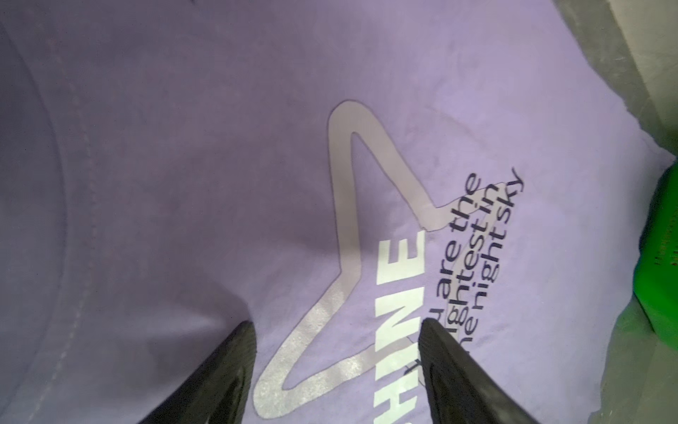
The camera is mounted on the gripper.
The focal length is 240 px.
Prompt: Between the point at x=304, y=131 and the point at x=552, y=322, how far is it? (in inches) Leave out the unit.
Response: 11.3

Prompt: Between the point at x=253, y=396 and the point at x=470, y=29, how far is it? (in inches) Leave out the unit.
Response: 8.0

Prompt: Between the point at x=404, y=39 and the point at x=576, y=131, how far is it? (in inches) Leave out the unit.
Response: 7.6

Prompt: What's the range from the camera to the point at x=470, y=29? (in inches) Leave out the unit.
Response: 5.2

